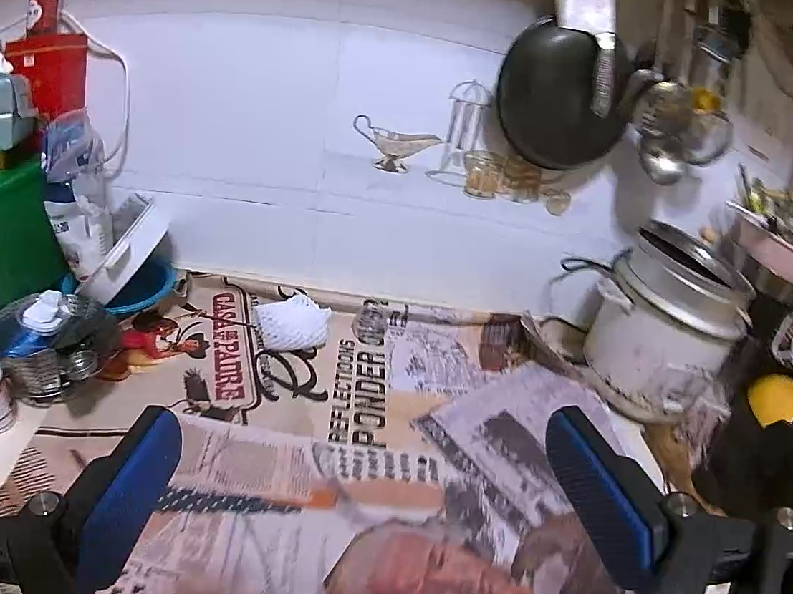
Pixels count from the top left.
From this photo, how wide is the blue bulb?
This photo doesn't show any blue bulb.

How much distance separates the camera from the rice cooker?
0.508 m

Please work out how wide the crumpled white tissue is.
0.106 m

